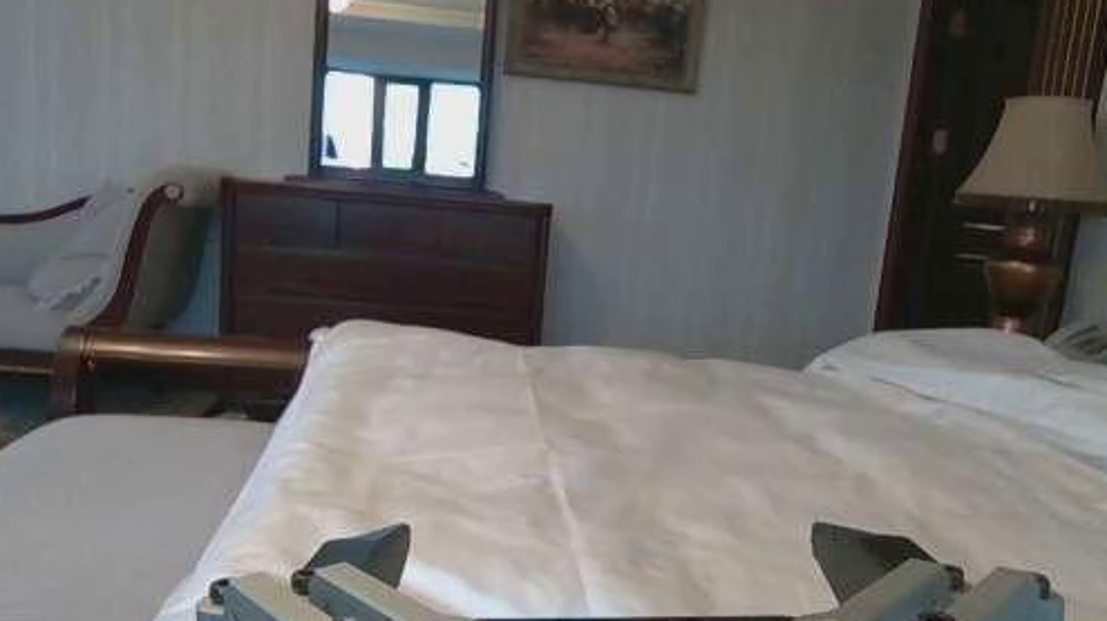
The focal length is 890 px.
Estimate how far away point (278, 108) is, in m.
3.449
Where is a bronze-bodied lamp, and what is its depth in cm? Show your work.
Pixel: (1041, 170)
Endpoints: (989, 283), (1088, 104)
Size in the image = √((1088 - 989)² + (283 - 104)²) = 205 px
Physical size ≈ 56.5 cm
Distance = focal length · physical size / size in the image = 890 · 56.5 / 205 = 245.3 cm
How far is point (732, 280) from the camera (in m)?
3.827
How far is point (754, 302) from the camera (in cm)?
385.9
